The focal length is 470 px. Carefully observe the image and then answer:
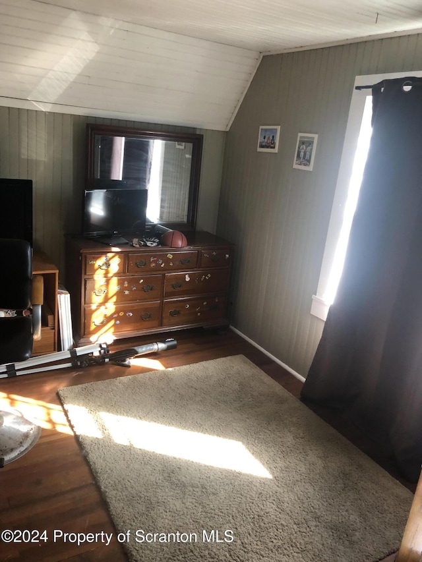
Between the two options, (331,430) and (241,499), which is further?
(331,430)

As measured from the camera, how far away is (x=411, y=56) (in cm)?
248

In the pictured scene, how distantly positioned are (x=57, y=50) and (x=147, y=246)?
1.41 metres

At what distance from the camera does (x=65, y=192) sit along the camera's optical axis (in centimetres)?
353

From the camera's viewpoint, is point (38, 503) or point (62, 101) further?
point (62, 101)

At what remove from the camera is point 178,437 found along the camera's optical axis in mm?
2586

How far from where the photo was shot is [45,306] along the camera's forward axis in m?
3.40

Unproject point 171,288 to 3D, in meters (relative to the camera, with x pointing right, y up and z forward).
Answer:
(-0.31, -0.06, 3.66)

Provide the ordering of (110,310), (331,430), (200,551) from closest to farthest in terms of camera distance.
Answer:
1. (200,551)
2. (331,430)
3. (110,310)

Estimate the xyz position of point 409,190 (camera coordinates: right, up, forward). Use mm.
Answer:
(1043, 477, 2443)

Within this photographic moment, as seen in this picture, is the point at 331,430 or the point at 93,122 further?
the point at 93,122

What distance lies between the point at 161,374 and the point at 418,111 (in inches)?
87.8

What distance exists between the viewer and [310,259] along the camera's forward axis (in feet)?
10.6

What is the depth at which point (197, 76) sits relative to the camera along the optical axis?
3512 millimetres

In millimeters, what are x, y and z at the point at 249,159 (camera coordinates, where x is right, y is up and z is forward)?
(314, 988, 3793)

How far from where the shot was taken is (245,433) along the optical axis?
2.67 metres

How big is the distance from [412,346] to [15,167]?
9.33ft

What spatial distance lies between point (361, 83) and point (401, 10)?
582mm

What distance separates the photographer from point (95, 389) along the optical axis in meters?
2.96

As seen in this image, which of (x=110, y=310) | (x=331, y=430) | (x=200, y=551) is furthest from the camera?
(x=110, y=310)

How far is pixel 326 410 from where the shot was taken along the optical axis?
3.04 meters

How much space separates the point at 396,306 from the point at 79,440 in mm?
1861

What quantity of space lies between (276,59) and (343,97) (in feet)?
2.65
